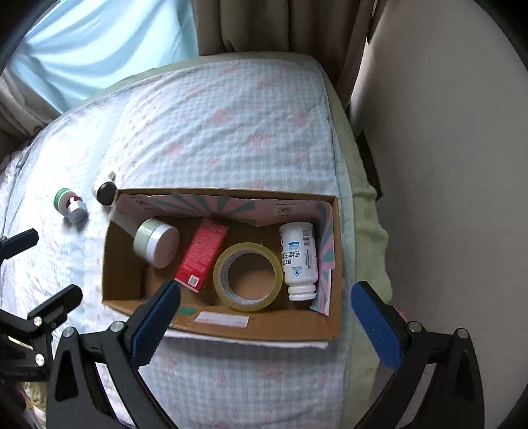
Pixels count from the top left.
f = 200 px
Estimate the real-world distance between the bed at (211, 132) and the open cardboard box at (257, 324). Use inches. 14.0in
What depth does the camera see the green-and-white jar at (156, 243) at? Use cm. 25.1cm
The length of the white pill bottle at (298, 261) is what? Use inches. 4.2in
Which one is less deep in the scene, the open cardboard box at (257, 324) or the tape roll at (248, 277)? the open cardboard box
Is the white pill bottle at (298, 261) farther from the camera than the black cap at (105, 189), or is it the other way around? the black cap
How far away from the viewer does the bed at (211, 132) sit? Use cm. 37.2cm
